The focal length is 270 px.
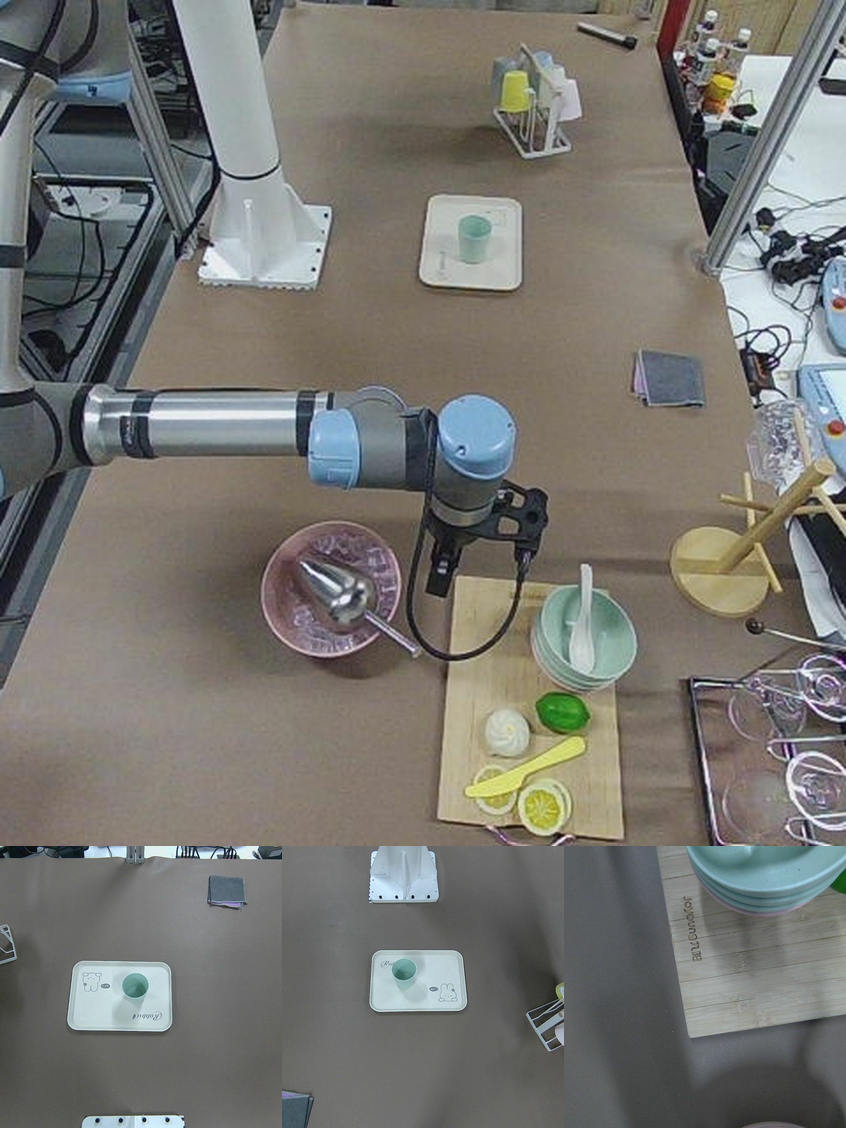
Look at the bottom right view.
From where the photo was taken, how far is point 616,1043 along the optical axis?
328 mm

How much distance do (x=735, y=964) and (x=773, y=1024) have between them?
0.260 ft

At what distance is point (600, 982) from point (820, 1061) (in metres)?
0.276

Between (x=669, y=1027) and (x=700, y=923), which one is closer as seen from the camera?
(x=700, y=923)

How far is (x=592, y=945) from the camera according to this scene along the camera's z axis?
32.0 centimetres

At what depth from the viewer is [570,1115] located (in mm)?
337

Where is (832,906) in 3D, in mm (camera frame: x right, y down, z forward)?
(137, -87, 292)

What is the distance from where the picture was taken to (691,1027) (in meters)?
0.307

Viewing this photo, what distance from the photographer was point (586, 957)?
0.322 metres

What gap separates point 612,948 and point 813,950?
22.8 cm

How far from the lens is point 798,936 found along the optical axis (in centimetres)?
29.5

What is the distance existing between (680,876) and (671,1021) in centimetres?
16.3

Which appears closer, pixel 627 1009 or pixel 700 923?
pixel 700 923

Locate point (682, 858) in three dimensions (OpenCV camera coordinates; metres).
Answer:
(-0.025, -0.138, 0.293)

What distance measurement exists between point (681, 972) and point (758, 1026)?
10.5 centimetres

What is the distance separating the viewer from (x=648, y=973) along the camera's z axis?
0.320m

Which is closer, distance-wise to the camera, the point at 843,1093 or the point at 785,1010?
the point at 785,1010

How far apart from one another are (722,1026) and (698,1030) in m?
0.027

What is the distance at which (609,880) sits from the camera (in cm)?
31.4

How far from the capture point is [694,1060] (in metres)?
0.326

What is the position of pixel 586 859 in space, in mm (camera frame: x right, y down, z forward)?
(-136, -145, 313)
